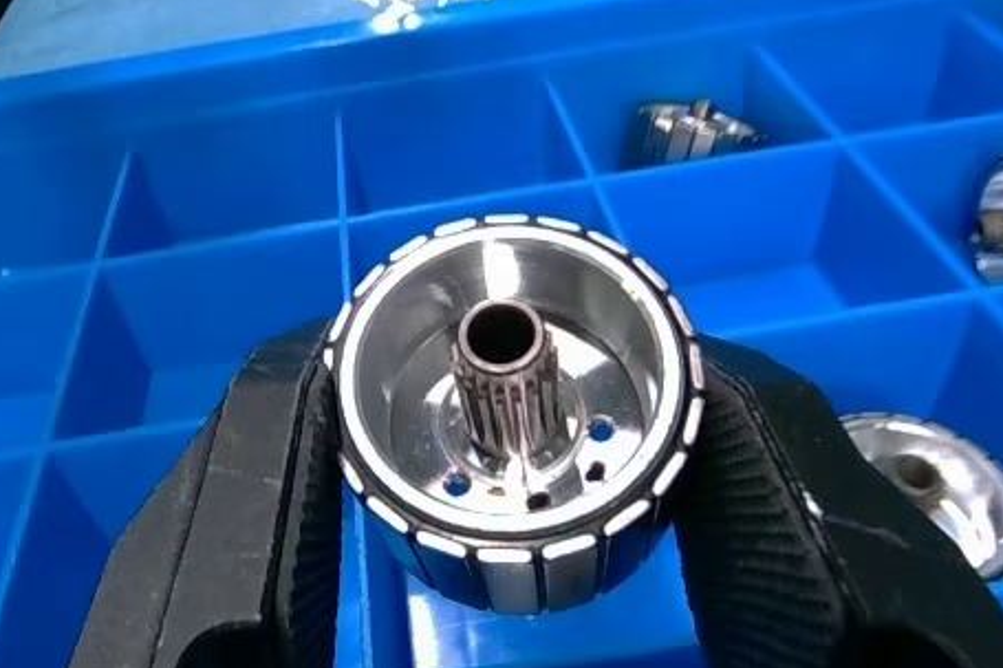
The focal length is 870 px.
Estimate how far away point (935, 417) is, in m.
0.157
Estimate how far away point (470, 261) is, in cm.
9.5
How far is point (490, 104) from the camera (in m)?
0.213
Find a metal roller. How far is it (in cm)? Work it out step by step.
Location: (512, 411)
Edges: (494, 218), (548, 608)
Apparent size = √((548 − 494)² + (608 − 218)²) = 394 px
Physical size ≈ 4.0 cm
Distance = focal length × physical size / apparent size = 870 × 4.0 / 394 = 8.8 cm
